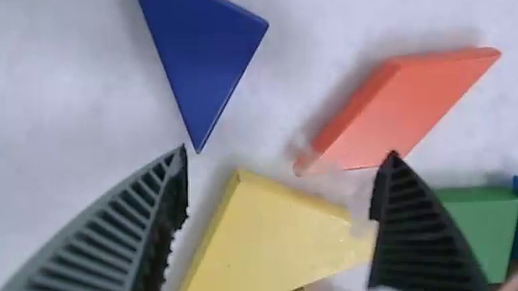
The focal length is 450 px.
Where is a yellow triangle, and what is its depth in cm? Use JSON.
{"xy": [275, 242], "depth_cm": 15.4}
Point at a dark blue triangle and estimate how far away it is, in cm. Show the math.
Location: (194, 41)
Edge pixels: (158, 52), (255, 15)
Apparent size = sqrt((255 - 158)^2 + (52 - 15)^2) = 104 px
True size: about 3.1 cm
Distance = focal length * true size / apparent size = 450 * 3.1 / 104 = 13.4 cm
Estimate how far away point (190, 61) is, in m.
0.14
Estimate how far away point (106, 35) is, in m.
0.14
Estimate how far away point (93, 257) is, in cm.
8.6
